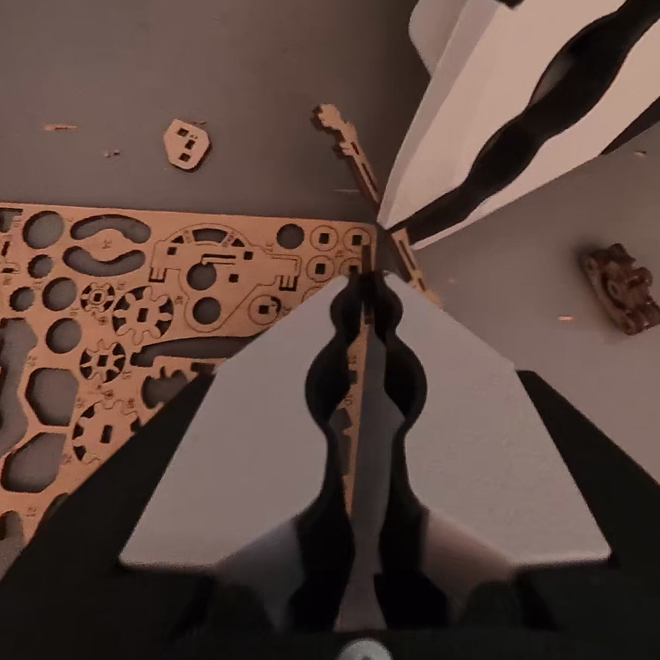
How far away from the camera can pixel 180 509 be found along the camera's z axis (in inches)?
2.88

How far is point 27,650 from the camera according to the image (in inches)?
2.35

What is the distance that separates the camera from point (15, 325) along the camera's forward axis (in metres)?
0.197

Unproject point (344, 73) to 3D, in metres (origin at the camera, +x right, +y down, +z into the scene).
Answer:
(0.008, -0.108, 0.209)

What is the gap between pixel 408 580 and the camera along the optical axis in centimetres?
15.9

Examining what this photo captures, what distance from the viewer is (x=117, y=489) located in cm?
7.7

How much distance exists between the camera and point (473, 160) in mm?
134

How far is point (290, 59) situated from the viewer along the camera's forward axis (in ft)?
0.703

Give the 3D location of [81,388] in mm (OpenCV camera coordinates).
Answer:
(-84, 20, 185)

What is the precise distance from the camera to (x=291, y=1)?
0.222 meters

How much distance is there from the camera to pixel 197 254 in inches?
7.57
